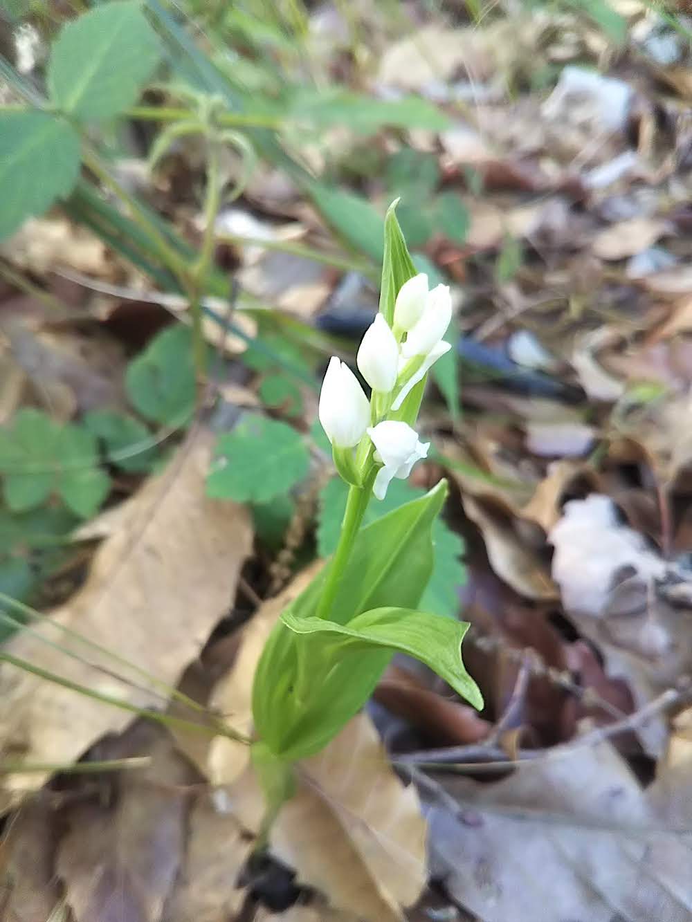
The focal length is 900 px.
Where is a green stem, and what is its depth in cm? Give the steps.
Pixel: (205, 256)
Endpoints: (198, 374), (214, 140)
Size in the image = √((214 − 198)² + (374 − 140)²) = 235 px
Physical size ≈ 4.2 cm
Depth = focal length × physical size / size in the image = 900 × 4.2 / 235 = 16.1 cm
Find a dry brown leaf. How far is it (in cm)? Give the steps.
Pixel: (242, 683)
Endpoints: (212, 783), (320, 561)
Size in the image = √((320 − 212)² + (783 − 561)²) = 247 px
Physical size ≈ 3.7 cm
Depth = focal length × physical size / size in the image = 900 × 3.7 / 247 = 13.5 cm
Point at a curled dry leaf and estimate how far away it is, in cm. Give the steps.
Pixel: (429, 709)
Endpoints: (380, 680), (484, 739)
Size in the image = √((484 − 380)² + (739 − 680)²) = 120 px
Physical size ≈ 1.8 cm
Depth = focal length × physical size / size in the image = 900 × 1.8 / 120 = 13.5 cm
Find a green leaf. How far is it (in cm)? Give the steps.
Pixel: (358, 592)
Endpoints: (270, 747), (441, 481)
Size in the image = √((441 − 270)² + (747 − 481)²) = 316 px
Physical size ≈ 4.0 cm
Depth = focal length × physical size / size in the image = 900 × 4.0 / 316 = 11.4 cm
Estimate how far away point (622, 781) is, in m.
0.133
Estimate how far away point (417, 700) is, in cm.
13.8
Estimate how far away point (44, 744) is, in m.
0.124
